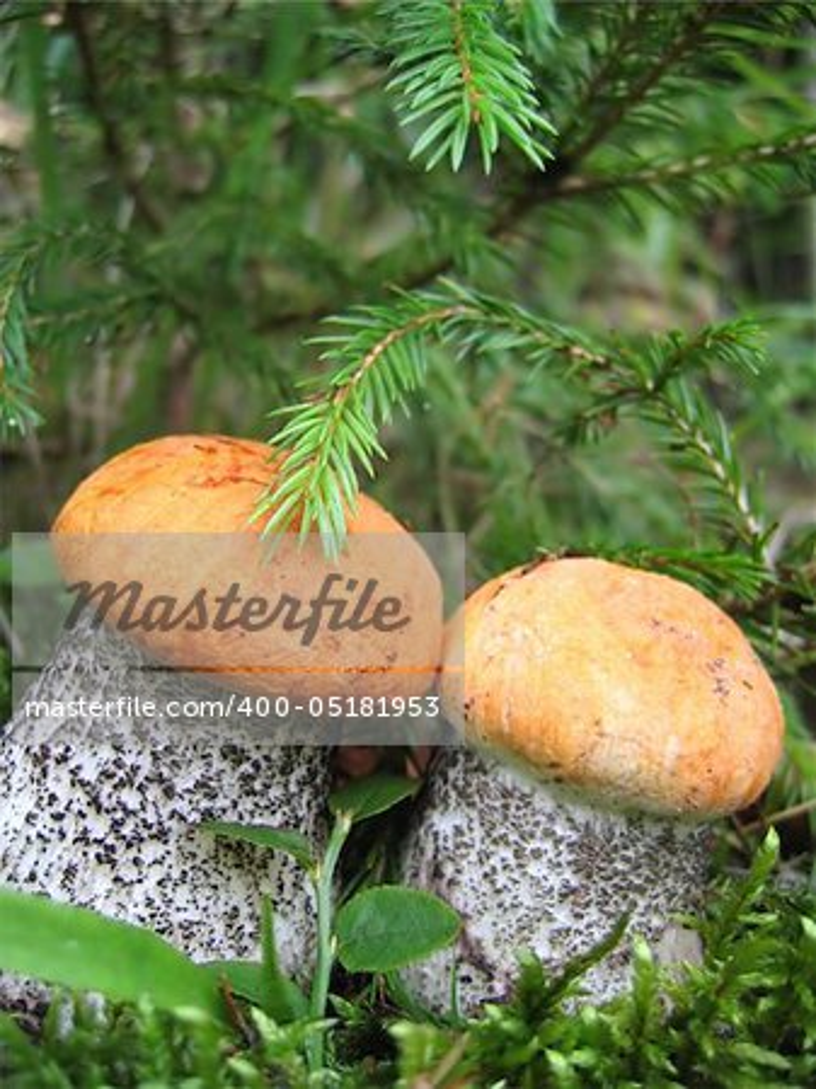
more distant of the spruce branch at (x=492, y=330) / the orange mushroom cap at (x=194, y=562) = spruce branch
estimated depth of the white speckled stem at (x=543, y=879) (centimetres) = 29.8
range the mushroom at (x=582, y=768) to the orange mushroom cap at (x=194, y=562) (centimetres) = 7.3
camera-to-mushroom at (x=582, y=768) distance (centimetres) = 28.3
point (x=645, y=814) depth (centimetres) = 29.5
